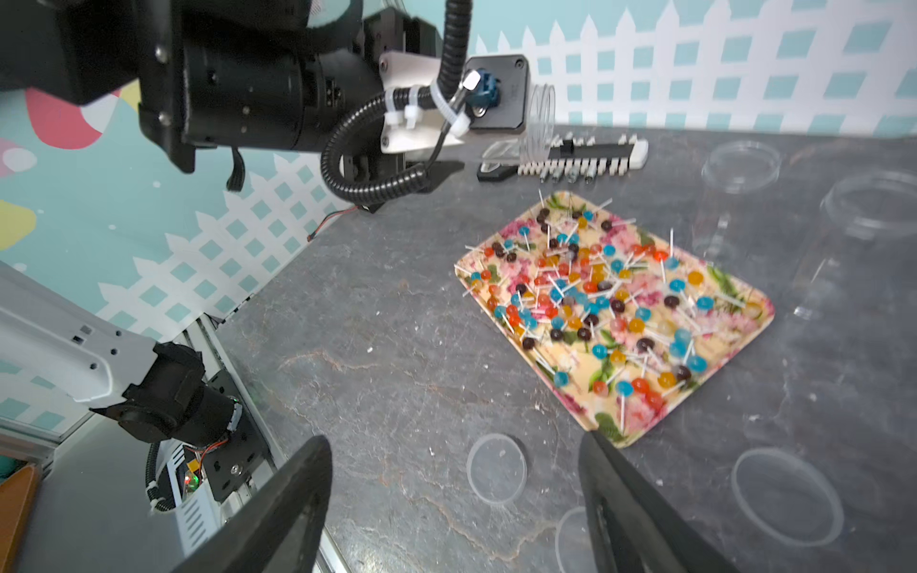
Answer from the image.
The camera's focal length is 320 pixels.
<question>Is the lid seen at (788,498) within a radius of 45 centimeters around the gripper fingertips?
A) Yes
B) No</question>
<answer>A</answer>
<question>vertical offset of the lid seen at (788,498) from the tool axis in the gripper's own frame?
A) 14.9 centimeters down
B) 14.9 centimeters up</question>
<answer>A</answer>
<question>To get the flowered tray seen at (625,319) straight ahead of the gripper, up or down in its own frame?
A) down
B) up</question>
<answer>A</answer>
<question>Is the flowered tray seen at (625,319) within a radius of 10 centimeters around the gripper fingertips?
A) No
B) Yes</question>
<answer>A</answer>
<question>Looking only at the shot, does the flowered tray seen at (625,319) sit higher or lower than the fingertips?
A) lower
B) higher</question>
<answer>B</answer>
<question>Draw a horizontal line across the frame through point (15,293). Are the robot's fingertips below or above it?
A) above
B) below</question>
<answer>B</answer>
